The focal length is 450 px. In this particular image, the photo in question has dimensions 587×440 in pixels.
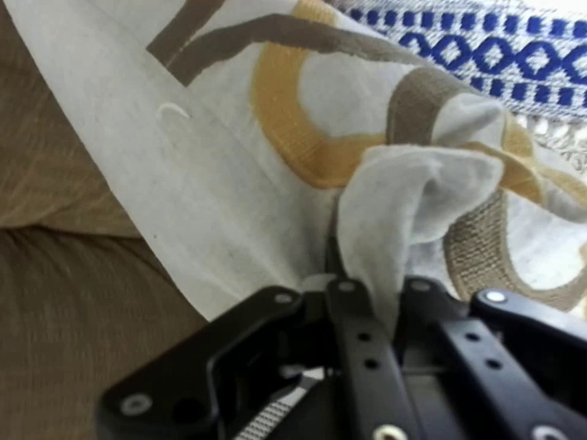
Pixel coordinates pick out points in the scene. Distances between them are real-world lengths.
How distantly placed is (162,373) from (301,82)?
0.410ft

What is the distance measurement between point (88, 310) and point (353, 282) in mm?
442

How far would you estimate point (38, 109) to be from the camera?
1.391 feet

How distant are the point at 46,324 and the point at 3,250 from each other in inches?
3.60

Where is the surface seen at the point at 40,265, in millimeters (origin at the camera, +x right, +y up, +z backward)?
(-276, -50, -475)

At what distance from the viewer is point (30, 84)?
413 millimetres

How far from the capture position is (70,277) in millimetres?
486

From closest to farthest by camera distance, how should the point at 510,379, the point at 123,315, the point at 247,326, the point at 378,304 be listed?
1. the point at 510,379
2. the point at 247,326
3. the point at 378,304
4. the point at 123,315

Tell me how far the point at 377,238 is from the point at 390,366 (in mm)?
58

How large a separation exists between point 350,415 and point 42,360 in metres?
0.486

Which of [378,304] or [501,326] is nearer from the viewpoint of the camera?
[501,326]

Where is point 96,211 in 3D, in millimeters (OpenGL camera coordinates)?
(-222, 9, -496)

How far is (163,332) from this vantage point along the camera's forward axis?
20.80 inches

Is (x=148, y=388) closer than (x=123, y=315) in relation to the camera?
Yes

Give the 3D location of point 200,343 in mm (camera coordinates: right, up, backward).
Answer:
(-21, -28, -100)

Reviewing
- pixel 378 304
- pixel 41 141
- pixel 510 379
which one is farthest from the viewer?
pixel 41 141

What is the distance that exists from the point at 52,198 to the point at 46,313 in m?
0.122

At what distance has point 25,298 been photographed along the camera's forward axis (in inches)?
18.06

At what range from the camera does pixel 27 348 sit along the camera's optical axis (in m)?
0.451

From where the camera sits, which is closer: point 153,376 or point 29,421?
point 153,376

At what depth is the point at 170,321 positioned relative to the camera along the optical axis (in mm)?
532

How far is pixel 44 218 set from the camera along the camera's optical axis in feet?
1.581

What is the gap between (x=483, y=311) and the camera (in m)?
0.119
